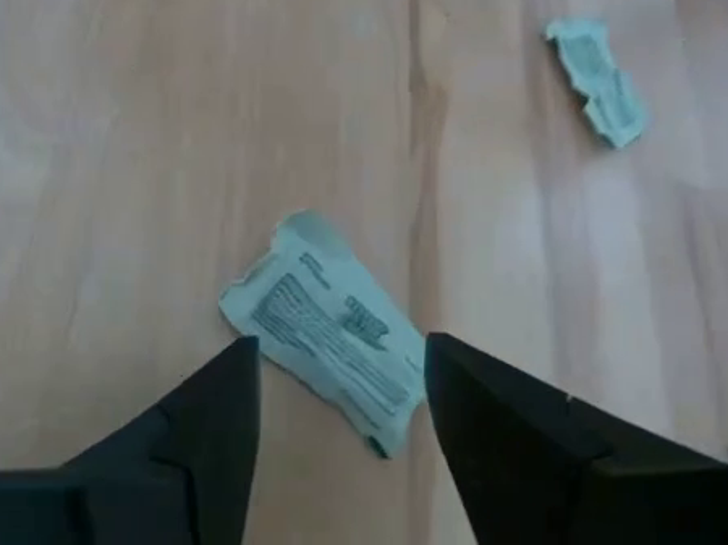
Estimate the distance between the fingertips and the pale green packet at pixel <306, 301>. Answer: It measures 1.9 cm.
